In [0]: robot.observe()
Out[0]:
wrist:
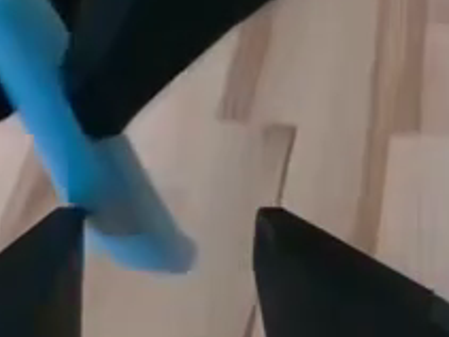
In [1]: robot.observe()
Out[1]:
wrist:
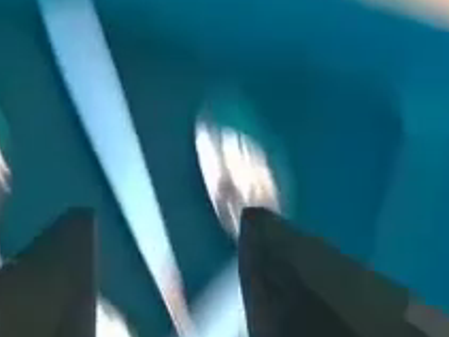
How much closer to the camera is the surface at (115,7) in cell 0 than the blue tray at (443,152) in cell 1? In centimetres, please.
14.4 centimetres.
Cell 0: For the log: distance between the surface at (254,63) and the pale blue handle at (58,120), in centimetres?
30.4 centimetres.
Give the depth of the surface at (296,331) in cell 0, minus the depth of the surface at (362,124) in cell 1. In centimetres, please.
-14.4 centimetres.
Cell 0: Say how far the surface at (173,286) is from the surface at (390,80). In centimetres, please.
15.2 centimetres.
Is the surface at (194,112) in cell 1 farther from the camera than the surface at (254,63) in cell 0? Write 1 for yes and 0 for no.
0
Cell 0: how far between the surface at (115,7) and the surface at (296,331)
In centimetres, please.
4.7 centimetres.
